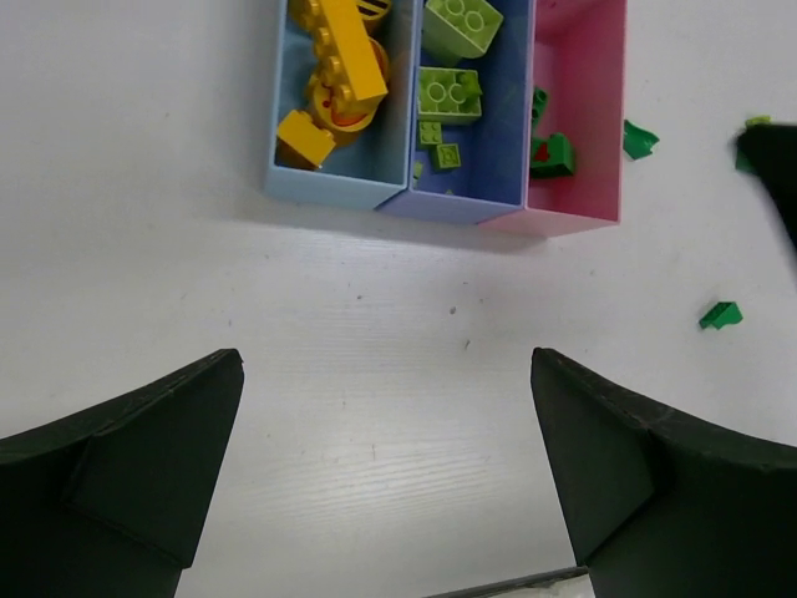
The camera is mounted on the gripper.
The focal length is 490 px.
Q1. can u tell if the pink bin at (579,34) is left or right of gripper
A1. Right.

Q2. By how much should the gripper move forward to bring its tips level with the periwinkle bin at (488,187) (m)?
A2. About 0.188m.

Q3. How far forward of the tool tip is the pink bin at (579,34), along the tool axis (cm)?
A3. About 30.4cm.

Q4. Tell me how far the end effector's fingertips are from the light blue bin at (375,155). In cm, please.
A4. About 20.6cm.

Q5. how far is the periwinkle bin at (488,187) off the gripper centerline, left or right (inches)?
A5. 2.6in to the right.

